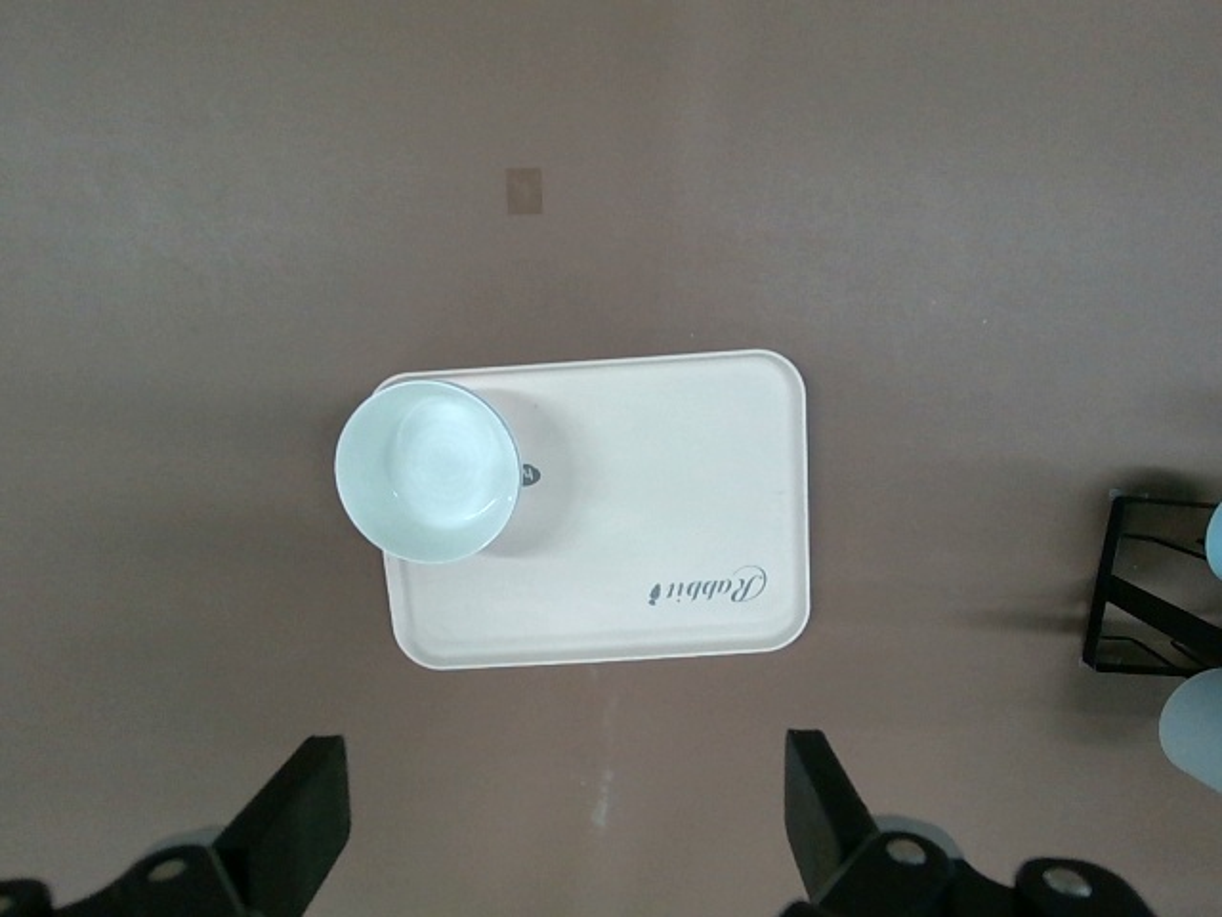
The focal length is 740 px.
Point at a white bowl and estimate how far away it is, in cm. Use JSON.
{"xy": [426, 453], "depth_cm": 52.0}
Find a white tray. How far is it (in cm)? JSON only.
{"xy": [655, 543], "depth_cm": 54.1}
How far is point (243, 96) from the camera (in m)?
0.493
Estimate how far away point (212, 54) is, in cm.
48.8
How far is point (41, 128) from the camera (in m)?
0.499
